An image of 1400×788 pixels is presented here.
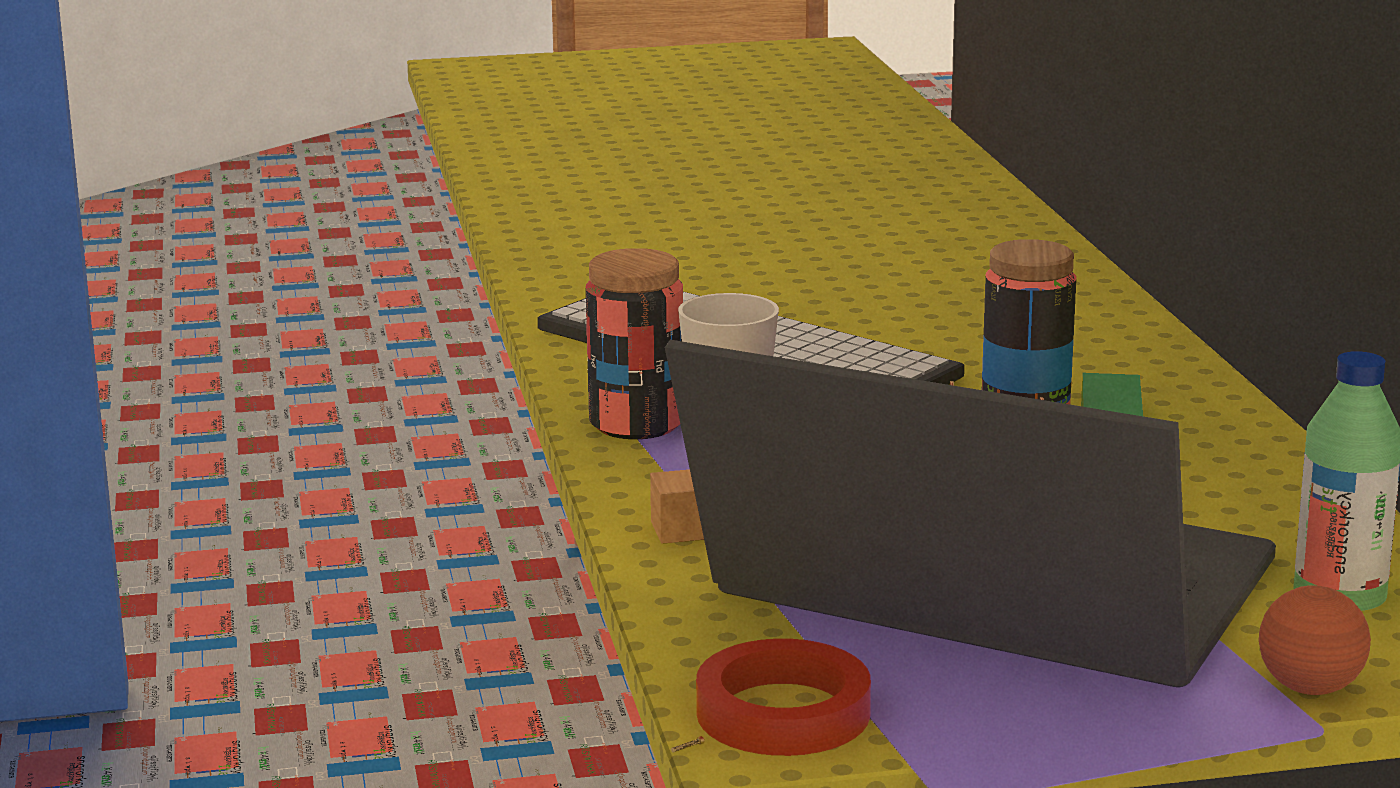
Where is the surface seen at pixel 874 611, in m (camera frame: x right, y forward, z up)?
(0.114, 1.618, -0.142)

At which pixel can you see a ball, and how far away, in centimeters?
(1314,640), 149.4 centimeters

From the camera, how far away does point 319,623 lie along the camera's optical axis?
3.42 metres

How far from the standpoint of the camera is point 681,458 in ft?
6.21

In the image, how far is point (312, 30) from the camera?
18.848ft

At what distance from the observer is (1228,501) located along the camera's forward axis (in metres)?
1.81

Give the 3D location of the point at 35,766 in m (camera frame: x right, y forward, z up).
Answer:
(-0.818, 3.061, -0.458)

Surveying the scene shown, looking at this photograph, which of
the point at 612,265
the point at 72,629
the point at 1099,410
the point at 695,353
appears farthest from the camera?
the point at 72,629

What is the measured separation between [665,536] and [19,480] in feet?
5.06

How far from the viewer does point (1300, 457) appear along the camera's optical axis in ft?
6.19

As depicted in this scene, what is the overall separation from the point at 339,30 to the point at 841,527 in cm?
442.7

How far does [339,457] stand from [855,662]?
2551 mm

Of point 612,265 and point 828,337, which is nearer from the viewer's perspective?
point 612,265

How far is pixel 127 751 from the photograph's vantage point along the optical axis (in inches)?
121.81

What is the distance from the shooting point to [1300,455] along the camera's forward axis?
1.89m

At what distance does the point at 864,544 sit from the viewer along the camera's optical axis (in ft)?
5.19

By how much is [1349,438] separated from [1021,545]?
0.24 meters

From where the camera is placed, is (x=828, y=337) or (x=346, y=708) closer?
(x=828, y=337)

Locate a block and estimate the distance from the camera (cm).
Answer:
(674, 507), 174.0 cm
